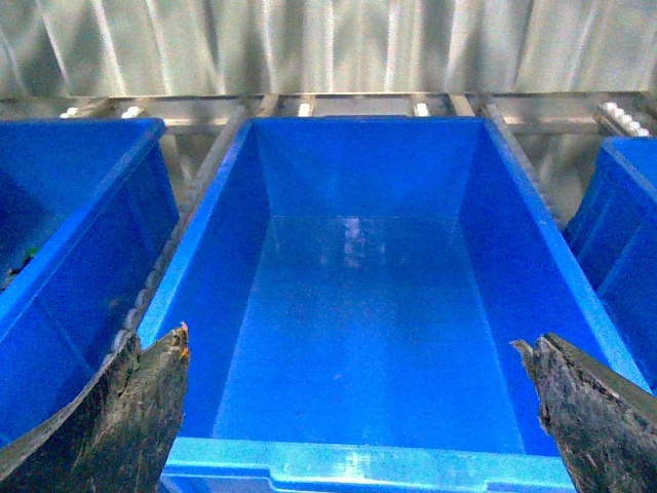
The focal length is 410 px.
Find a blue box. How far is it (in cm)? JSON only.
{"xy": [363, 262], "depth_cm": 63.5}
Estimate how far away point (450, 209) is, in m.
0.701
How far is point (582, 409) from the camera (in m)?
0.083
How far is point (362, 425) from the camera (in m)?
0.430
